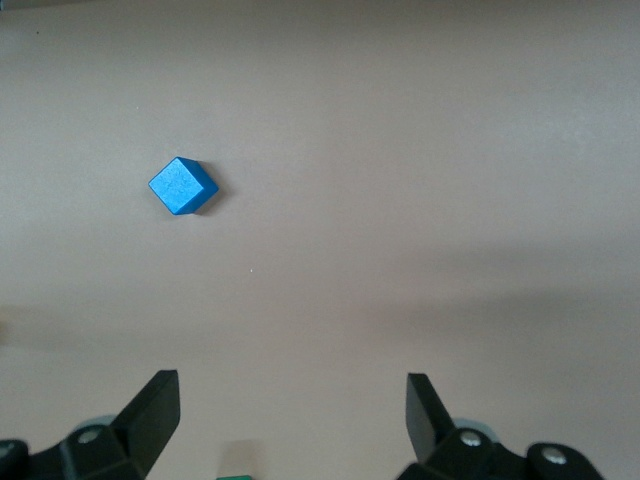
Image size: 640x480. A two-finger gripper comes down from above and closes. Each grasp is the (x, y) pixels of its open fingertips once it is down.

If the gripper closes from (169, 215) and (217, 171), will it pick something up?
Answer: Yes

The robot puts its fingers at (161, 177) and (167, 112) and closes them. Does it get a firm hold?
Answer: No

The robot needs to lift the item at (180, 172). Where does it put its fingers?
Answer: [[167, 160], [206, 212]]

